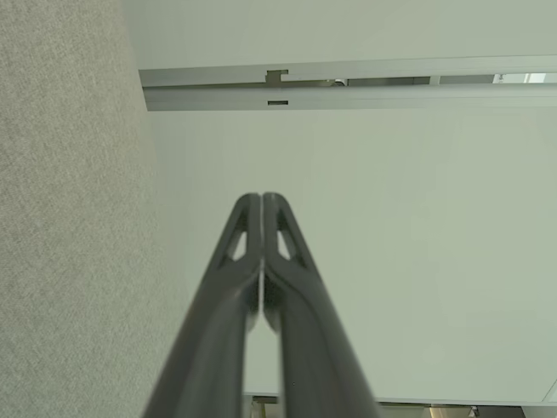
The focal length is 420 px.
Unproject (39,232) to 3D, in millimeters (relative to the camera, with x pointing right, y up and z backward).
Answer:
(-131, -13, -219)

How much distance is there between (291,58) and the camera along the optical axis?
2.136 feet

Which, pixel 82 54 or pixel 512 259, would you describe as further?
pixel 512 259

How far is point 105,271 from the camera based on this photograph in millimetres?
295

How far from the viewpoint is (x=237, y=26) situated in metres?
0.620

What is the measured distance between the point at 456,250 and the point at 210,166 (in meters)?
0.552

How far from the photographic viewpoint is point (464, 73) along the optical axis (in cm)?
66.9

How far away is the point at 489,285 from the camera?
97.8cm

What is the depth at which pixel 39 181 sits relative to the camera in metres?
0.218

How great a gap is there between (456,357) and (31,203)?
1.193 m

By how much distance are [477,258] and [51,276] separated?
894mm

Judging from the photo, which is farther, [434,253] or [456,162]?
[434,253]

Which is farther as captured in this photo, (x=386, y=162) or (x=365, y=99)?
(x=386, y=162)

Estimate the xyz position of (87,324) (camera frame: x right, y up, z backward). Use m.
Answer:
(-0.127, -0.077, -0.272)

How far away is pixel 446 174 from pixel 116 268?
656 mm

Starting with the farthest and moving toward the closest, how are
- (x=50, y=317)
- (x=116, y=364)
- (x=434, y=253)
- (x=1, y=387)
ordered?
(x=434, y=253), (x=116, y=364), (x=50, y=317), (x=1, y=387)

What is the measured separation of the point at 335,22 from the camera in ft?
2.025

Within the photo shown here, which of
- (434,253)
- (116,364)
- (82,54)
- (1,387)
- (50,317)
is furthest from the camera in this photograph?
(434,253)

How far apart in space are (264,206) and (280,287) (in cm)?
2.3

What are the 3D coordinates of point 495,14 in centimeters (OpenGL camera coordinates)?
(32.3, 29.0, -61.0)

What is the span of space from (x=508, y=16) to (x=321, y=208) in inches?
17.58

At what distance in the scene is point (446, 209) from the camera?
33.16 inches

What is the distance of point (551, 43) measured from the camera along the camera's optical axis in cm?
63.8
